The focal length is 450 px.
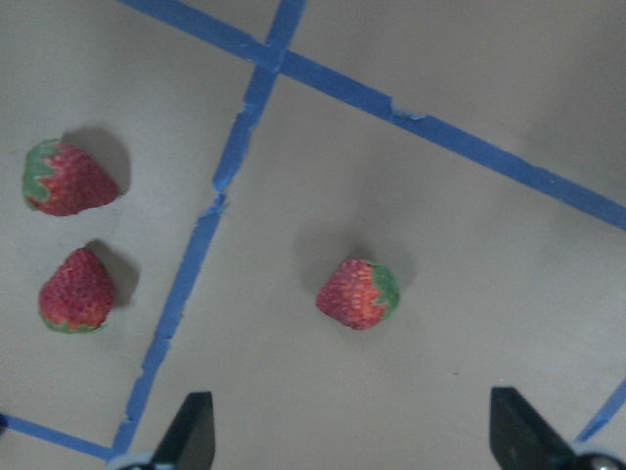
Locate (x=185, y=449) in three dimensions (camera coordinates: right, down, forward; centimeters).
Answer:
(-3.3, 5.4, 11.5)

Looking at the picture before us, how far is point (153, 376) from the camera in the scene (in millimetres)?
243

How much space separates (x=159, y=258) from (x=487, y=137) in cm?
16.2

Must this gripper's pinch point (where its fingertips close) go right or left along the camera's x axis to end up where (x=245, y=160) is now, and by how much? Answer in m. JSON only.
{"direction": "left", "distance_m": 0.043}

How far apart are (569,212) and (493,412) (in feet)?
0.378

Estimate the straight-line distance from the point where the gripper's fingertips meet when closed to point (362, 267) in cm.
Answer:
6.2

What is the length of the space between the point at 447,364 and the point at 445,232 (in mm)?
75

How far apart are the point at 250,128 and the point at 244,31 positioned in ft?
0.127

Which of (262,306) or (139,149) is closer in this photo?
(139,149)

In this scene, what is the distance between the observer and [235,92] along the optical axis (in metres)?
0.193

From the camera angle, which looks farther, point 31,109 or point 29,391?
point 29,391

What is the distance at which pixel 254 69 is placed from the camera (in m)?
0.190

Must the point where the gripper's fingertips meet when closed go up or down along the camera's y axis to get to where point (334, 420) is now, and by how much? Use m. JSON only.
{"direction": "down", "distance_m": 0.045}

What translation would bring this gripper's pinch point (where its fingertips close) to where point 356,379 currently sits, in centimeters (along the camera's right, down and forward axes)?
(1.0, 1.9, 8.4)

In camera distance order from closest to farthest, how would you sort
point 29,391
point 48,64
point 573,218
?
point 48,64
point 573,218
point 29,391

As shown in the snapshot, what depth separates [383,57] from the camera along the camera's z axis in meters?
0.189

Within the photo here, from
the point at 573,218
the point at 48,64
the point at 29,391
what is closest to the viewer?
the point at 48,64

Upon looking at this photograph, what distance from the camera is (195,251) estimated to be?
218mm

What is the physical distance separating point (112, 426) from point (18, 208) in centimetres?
13.0

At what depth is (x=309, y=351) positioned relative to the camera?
0.783ft

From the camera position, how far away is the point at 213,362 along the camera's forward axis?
0.790ft

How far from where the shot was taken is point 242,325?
233 mm

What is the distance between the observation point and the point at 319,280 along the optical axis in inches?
8.85

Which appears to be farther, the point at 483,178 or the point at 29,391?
the point at 29,391

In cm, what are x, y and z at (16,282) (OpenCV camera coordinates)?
(-14.8, 2.3, 22.4)

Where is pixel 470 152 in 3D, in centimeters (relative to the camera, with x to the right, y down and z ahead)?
(7.0, -3.8, 20.3)

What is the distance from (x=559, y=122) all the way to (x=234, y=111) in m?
0.142
